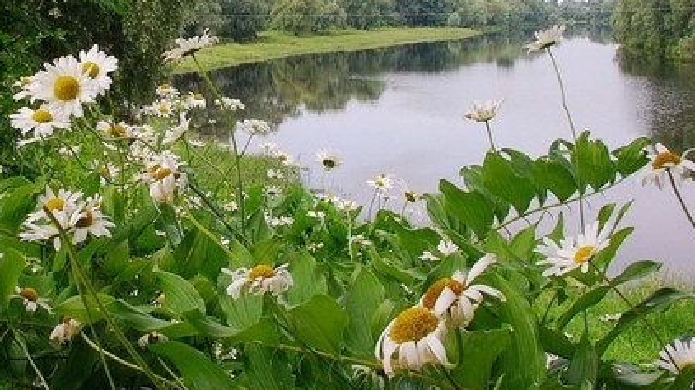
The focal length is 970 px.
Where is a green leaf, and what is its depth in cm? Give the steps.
Position in the image: (639, 313)
Endpoints: (595, 346), (679, 290)
Span in the image = √((679 - 595)² + (346 - 290)²) = 101 px
Actual span ≈ 8.7 cm
Distance = focal length × actual span / span in the image = 970 × 8.7 / 101 = 83.6 cm
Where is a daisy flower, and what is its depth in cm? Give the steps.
Position in the image: (460, 293)
Endpoints: (435, 311), (496, 260)
Span in the image = √((496 - 435)² + (311 - 260)²) = 80 px
Actual span ≈ 6.6 cm
Distance = focal length × actual span / span in the image = 970 × 6.6 / 80 = 80.0 cm
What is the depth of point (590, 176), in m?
0.874
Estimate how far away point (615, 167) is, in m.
0.875
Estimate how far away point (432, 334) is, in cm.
80.6
